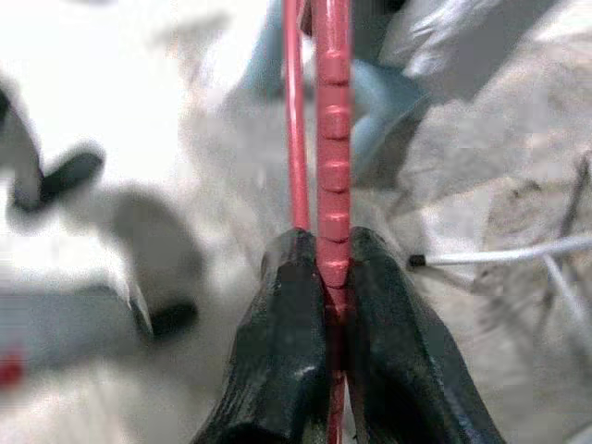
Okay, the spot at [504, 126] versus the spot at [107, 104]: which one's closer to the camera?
spot at [107, 104]
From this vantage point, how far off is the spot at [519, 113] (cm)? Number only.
90.1
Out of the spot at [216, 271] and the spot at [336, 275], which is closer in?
spot at [336, 275]
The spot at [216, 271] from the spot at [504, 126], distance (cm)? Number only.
74.3
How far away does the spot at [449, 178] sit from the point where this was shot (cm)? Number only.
83.8
